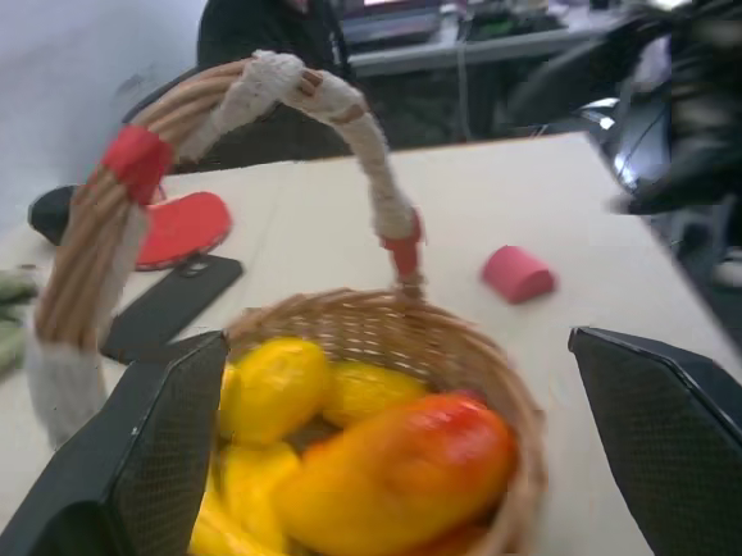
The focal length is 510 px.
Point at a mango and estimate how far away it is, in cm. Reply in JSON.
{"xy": [424, 466], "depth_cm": 21.7}
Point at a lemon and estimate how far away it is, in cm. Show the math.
Position in the image: (282, 378)
Edges: (257, 445), (296, 338)
Size in pixels = √((296 − 257)² + (445 − 338)²) = 114 px
Physical size ≈ 6.8 cm
Depth = focal length × physical size / size in pixels = 510 × 6.8 / 114 = 30.4 cm
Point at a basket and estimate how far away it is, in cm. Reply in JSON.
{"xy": [390, 327], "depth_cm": 31.7}
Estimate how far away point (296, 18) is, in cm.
89.0
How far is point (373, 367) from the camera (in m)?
0.33
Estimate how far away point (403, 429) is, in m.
0.23
